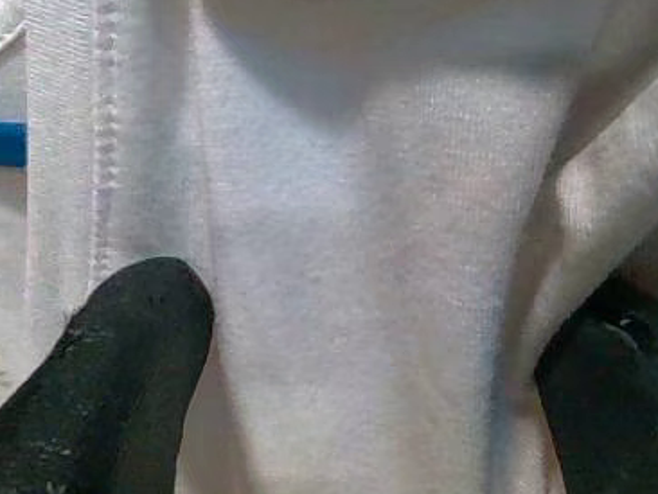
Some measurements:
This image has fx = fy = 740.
**Question:** Where along the depth axis is the surface at <565, 175>, counting from the camera, in cm? No need to be exact.
**Answer:** 8 cm

**Question:** Where along the depth axis is the surface at <367, 135>, counting from the camera, in cm? No need to be exact.
**Answer:** 9 cm

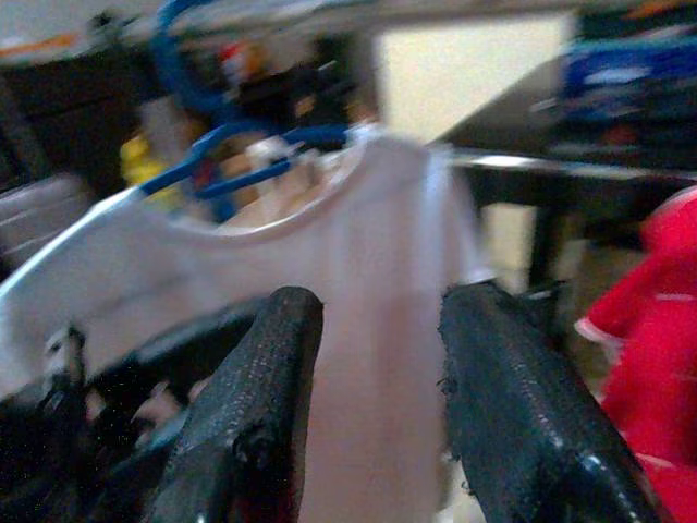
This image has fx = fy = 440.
**Question:** Where along the depth axis is the surface at <463, 377>, counting from the camera, in cm? No need to be exact.
**Answer:** 8 cm

**Question:** Where along the depth axis is the surface at <278, 240>, counting from the camera, in cm? No need to be exact.
**Answer:** 32 cm

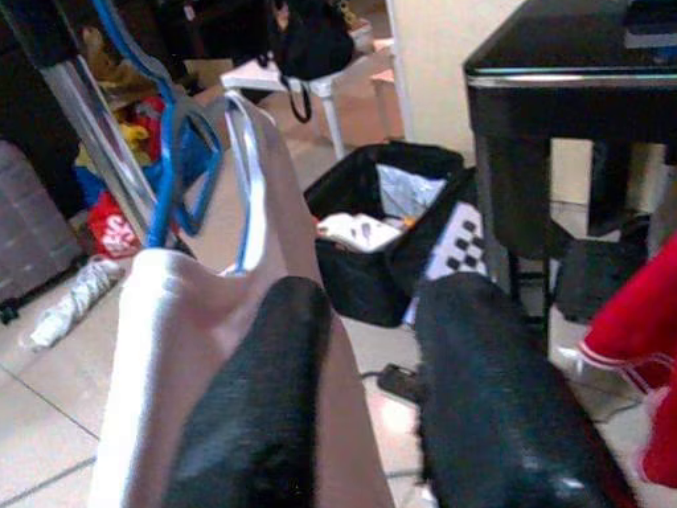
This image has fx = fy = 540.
**Question:** Where along the depth axis is the surface at <483, 114>, counting from the camera, in cm? No need to be exact.
**Answer:** 57 cm

**Question:** Where along the depth axis is the surface at <663, 102>, counting from the camera, in cm? No need to be exact.
**Answer:** 45 cm

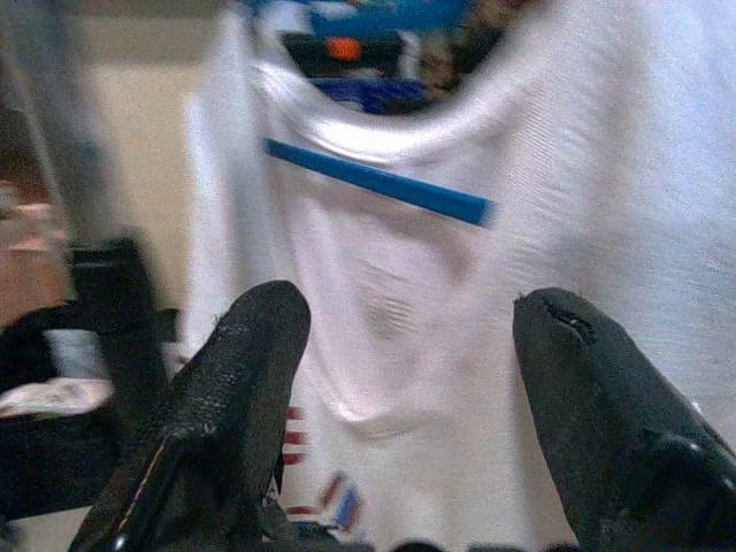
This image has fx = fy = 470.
**Question:** Where along the depth axis is the surface at <595, 390>, counting from the camera, in cm? No need to be exact.
**Answer:** 7 cm

**Question:** Where along the depth axis is the surface at <27, 493>, counting from the camera, in cm? No need to be exact.
**Answer:** 93 cm

